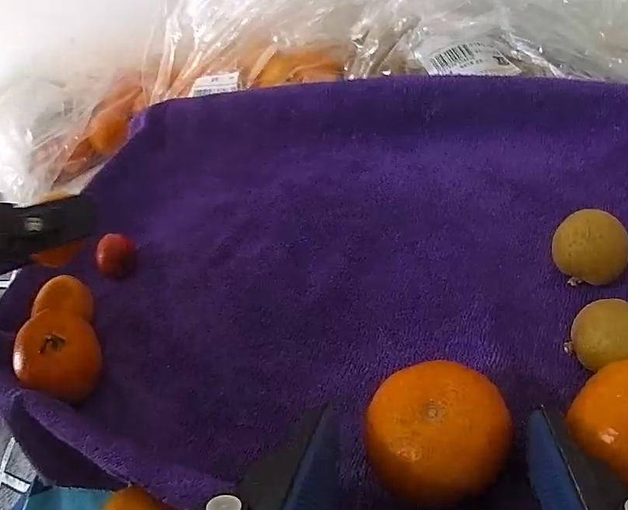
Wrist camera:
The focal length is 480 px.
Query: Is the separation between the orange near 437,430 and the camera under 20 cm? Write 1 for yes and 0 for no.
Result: 1
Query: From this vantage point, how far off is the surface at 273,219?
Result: Looks like 23.4 cm.
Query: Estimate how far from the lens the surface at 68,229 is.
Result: 17.5 cm, roughly.
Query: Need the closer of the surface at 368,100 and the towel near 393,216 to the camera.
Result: Closer: the towel near 393,216
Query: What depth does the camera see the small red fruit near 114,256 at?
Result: 23.6 cm, roughly.
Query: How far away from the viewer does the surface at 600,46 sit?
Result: Approximately 22.9 cm.
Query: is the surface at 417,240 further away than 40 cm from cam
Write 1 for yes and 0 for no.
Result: 0
